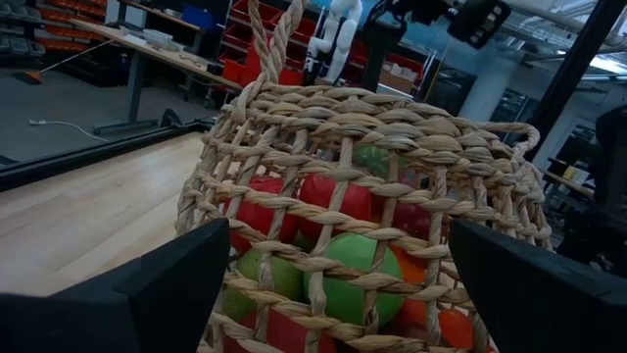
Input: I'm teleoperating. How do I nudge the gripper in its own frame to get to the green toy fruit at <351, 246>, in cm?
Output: I'd say 0.7 centimetres to the right, 3.0 centimetres down and 4.1 centimetres forward.
